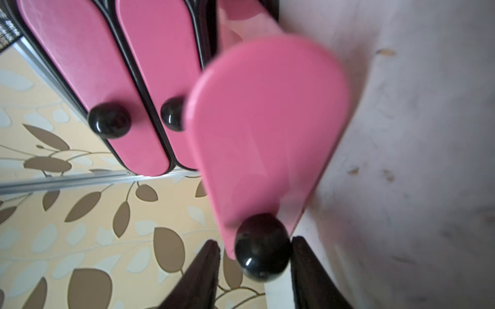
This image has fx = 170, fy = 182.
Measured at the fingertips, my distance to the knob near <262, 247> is 2 cm.
